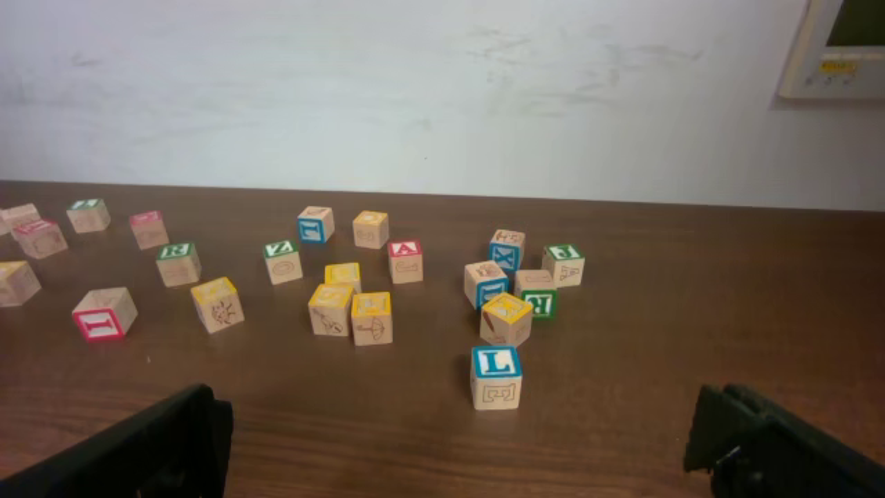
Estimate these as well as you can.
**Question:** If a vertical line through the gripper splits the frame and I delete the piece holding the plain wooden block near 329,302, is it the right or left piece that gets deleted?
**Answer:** left

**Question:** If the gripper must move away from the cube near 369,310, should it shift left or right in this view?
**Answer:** right

